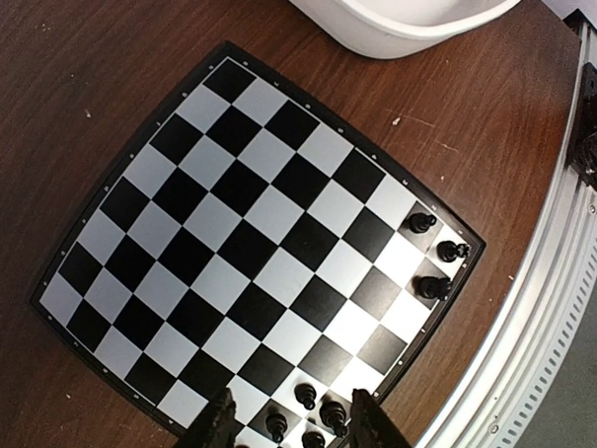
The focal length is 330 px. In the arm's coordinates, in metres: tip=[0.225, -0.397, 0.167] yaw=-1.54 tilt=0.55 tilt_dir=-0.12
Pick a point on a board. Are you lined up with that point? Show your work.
Board: pixel (243, 255)
Where the gripper would land: (275, 329)
Gap right in the image ≈ -0.023 m
Gap up in the image ≈ 0.054 m
Image right, in the arm's axes = (cos(yaw), sin(yaw)) = (cos(-1.54), sin(-1.54)) = (0.031, -1.000)
Image up, in the arm's axes = (-sin(yaw), cos(yaw)) = (1.000, 0.031)
Move = gap right * image right + gap up * image up = -0.023 * (0.031, -1.000) + 0.054 * (1.000, 0.031) = (0.053, 0.025) m
Goal = tip + move = (0.225, -0.397) + (0.053, 0.025) = (0.278, -0.372) m
Distance to move = sqrt(0.053^2 + 0.025^2) = 0.059 m
Lined up (within 0.02 m)? 0.059 >= 0.02, so no
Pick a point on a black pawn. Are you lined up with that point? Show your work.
Black pawn: pixel (420, 222)
Where the gripper would land: (275, 329)
Gap right in the image ≈ 0.108 m
Gap up in the image ≈ 0.079 m
Image right, in the arm's axes = (cos(yaw), sin(yaw)) = (cos(-1.54), sin(-1.54)) = (0.031, -1.000)
Image up, in the arm's axes = (-sin(yaw), cos(yaw)) = (1.000, 0.031)
Move = gap right * image right + gap up * image up = 0.108 * (0.031, -1.000) + 0.079 * (1.000, 0.031) = (0.082, -0.106) m
Goal = tip + move = (0.225, -0.397) + (0.082, -0.106) = (0.307, -0.503) m
Distance to move = sqrt(0.082^2 + (-0.106)^2) = 0.134 m
Lined up (within 0.02 m)? 0.134 >= 0.02, so no
